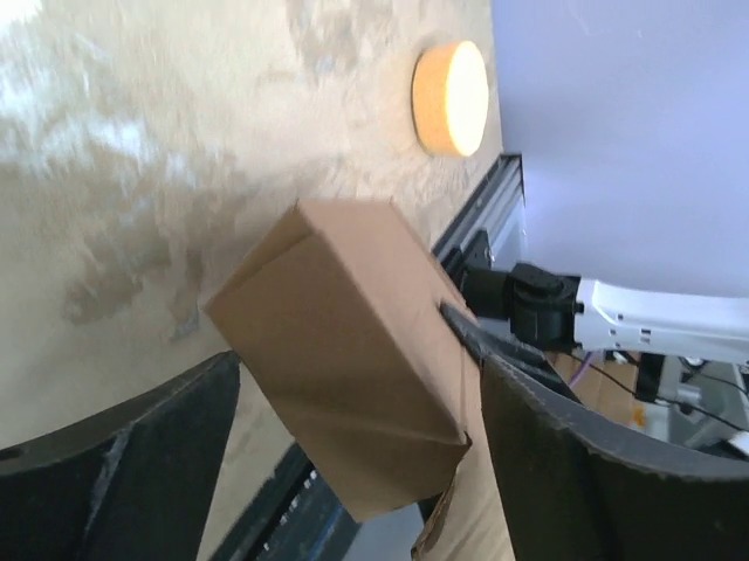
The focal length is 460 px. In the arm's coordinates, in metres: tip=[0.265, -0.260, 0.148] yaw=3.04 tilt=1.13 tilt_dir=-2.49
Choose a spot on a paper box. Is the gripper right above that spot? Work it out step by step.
Paper box: at (329, 312)
Where the gripper would land: (333, 354)
Gap right in the picture ≈ -0.001 m
Gap up in the picture ≈ 0.015 m
Picture right, in the arm's axes = (cos(yaw), sin(yaw)) = (cos(3.04), sin(3.04)) = (-0.995, 0.101)
Picture up, in the arm's axes = (-sin(yaw), cos(yaw)) = (-0.101, -0.995)
Move = gap right × picture right + gap up × picture up = -0.001 × (-0.995, 0.101) + 0.015 × (-0.101, -0.995) = (-0.001, -0.015) m
Target = tip + move = (0.265, -0.260) + (-0.001, -0.015) = (0.264, -0.275) m
Length of the move = √((-0.001)² + (-0.015)²) = 0.015 m
Lined up (within 0.02 m)? 0.015 < 0.02, so yes
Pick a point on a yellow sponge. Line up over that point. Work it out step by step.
Yellow sponge: at (451, 88)
Where the gripper would land: (333, 354)
Gap right in the picture ≈ 0.295 m
Gap up in the picture ≈ 0.156 m
Picture right, in the arm's axes = (cos(yaw), sin(yaw)) = (cos(3.04), sin(3.04)) = (-0.995, 0.101)
Picture up, in the arm's axes = (-sin(yaw), cos(yaw)) = (-0.101, -0.995)
Move = gap right × picture right + gap up × picture up = 0.295 × (-0.995, 0.101) + 0.156 × (-0.101, -0.995) = (-0.309, -0.125) m
Target = tip + move = (0.265, -0.260) + (-0.309, -0.125) = (-0.044, -0.385) m
Length of the move = √((-0.309)² + (-0.125)²) = 0.333 m
Lined up already (within 0.02 m)? 0.333 ≥ 0.02, so no
